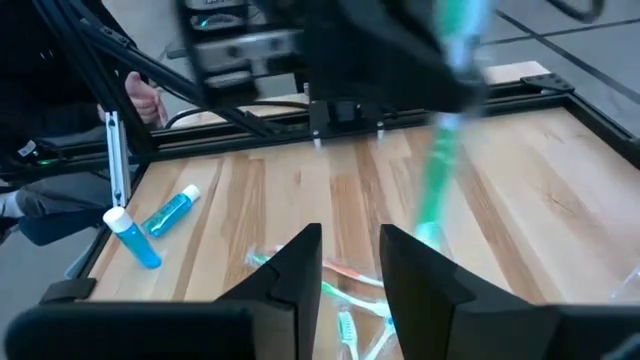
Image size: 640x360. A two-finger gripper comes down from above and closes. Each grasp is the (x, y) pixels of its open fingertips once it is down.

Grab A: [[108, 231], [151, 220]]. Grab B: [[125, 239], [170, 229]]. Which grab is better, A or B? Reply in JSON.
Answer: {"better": "A", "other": "finger_hits_object"}

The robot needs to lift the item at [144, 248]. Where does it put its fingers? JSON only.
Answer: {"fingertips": [[109, 244], [145, 219]]}

